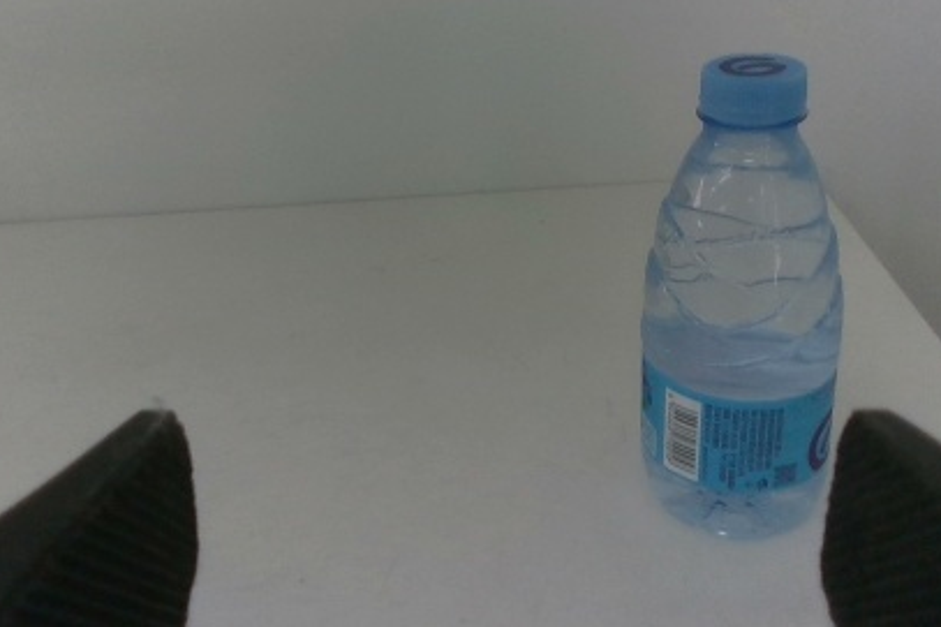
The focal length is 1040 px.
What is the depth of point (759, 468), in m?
0.347
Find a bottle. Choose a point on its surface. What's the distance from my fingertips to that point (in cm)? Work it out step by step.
Where the fingertips would meet: pixel (514, 487), depth: about 11.9 cm
Bottle: pixel (741, 322), depth: about 33.7 cm
Forward = object depth - fingertip depth = 33.7 - 11.9 = 21.8 cm
Right of the fingertips: about 8.5 cm
Down from the fingertips: about 0.5 cm
Straight-line distance = sqrt(forward^2 + right^2 + down^2) = sqrt(21.8^2 + 8.5^2 + 0.5^2) = 23.4 cm
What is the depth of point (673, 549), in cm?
36.3
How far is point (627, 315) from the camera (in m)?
0.504
